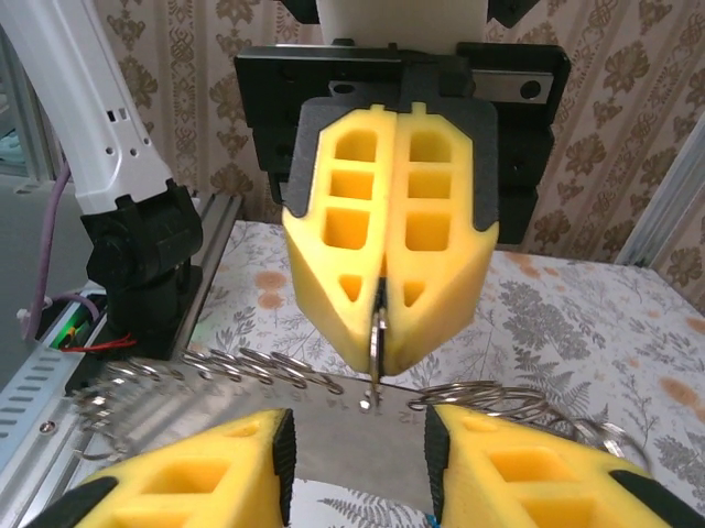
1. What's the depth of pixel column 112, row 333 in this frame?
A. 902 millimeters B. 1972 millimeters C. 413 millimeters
C
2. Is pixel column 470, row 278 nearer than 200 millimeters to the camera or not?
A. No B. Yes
B
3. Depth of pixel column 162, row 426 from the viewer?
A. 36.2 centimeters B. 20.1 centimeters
A
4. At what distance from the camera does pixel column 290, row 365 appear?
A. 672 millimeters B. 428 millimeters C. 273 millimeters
B
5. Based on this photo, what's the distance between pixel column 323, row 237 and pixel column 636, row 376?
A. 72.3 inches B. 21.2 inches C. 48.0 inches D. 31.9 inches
B
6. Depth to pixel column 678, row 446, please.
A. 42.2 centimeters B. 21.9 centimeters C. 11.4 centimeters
A
